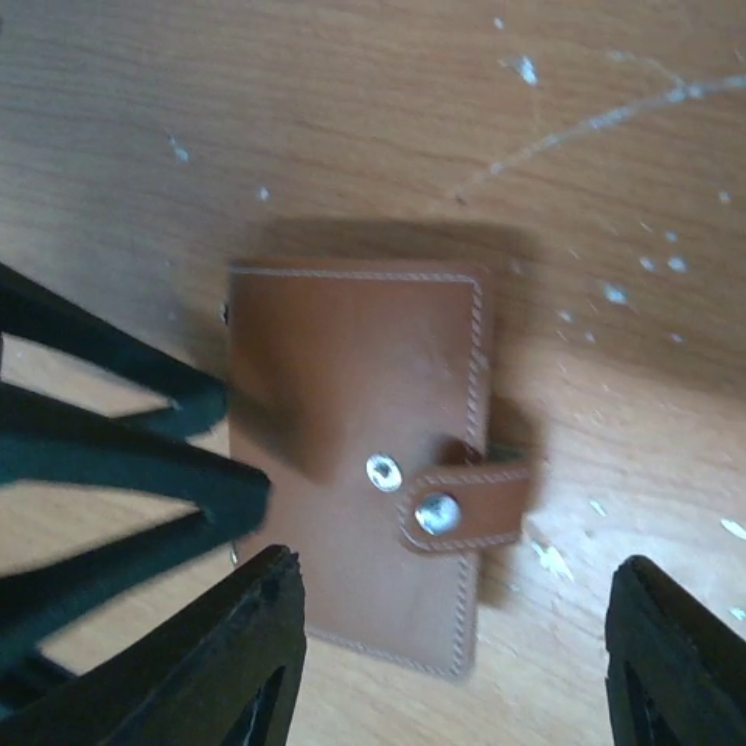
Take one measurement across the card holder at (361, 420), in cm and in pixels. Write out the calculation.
Real size ≈ 10.5 cm
Opposite edges: (374, 263), (385, 658)
Size in the image = √((385 − 374)² + (658 − 263)²) = 395 px
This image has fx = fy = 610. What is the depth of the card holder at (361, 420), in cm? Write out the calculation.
Distance = focal length × real size / size in the image = 610 × 10.5 / 395 = 16.2 cm
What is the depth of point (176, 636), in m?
0.062
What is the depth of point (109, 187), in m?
0.193
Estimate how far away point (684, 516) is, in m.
0.148
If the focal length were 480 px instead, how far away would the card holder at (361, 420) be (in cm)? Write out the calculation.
Distance = focal length × real size / size in the image = 480 × 10.5 / 395 = 12.8 cm
